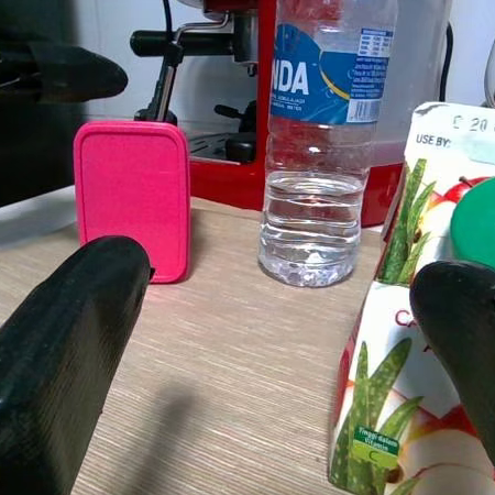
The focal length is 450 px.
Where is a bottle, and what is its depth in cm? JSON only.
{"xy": [337, 18], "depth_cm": 21.4}
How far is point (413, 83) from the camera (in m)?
0.36
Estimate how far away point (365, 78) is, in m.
0.22
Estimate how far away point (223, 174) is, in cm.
40.1
